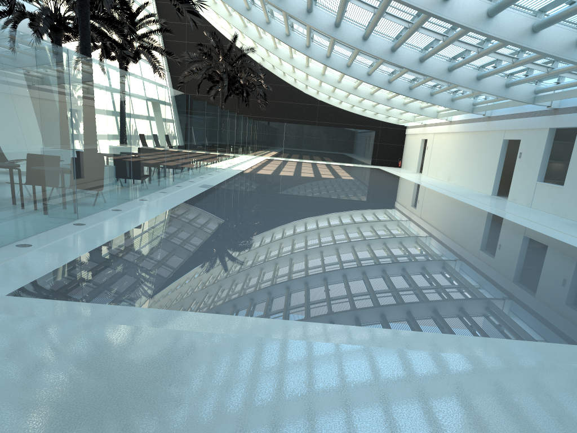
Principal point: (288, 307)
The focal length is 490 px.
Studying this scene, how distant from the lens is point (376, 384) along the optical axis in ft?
11.7

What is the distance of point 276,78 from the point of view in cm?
3843

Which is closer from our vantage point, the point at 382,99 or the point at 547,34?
the point at 547,34

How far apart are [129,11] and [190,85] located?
1134 inches

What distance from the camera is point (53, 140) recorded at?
742 cm

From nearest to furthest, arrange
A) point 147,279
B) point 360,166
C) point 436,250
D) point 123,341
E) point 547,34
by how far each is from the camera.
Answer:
point 123,341
point 147,279
point 436,250
point 547,34
point 360,166

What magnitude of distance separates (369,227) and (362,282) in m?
4.49

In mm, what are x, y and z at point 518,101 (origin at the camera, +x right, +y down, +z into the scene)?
(7437, -6694, 15912)

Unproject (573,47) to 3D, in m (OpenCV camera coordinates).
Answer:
(5.75, -5.25, 9.89)

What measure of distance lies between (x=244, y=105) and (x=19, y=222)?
35743 mm

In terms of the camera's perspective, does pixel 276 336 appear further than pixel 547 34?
No

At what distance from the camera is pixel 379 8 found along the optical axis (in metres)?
11.9

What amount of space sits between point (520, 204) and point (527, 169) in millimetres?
1263

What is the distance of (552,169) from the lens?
18224 millimetres

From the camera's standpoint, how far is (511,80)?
15.6 metres

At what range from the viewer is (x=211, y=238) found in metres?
8.11

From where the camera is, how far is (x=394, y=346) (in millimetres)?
4322

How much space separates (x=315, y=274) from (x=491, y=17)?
7.26 m

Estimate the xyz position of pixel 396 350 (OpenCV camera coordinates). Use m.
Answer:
(0.92, 0.36, 4.19)

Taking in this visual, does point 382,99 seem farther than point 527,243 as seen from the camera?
Yes

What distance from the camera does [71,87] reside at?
7.86m

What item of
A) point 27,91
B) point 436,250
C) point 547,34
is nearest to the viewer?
point 27,91

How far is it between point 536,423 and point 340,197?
1317 centimetres
